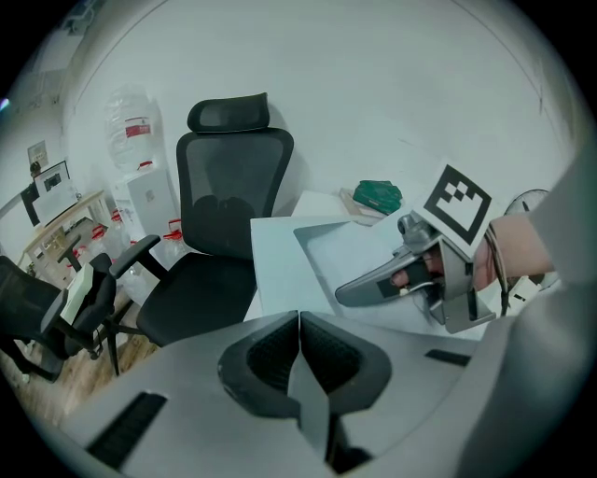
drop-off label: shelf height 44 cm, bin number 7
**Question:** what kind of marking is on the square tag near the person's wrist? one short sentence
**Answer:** it has a black and white blocky pattern, like a fiducial marker.

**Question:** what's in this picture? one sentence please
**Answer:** a fisheye view of an office-like room with black chairs, a water dispenser by a white wall, and a hand wearing a grey gripper device over a white box or tray.

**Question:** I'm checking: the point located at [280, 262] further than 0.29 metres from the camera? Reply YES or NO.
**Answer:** NO.

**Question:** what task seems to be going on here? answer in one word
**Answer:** grasping

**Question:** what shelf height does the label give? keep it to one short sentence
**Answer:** the label gives a shelf height of 44 cm.

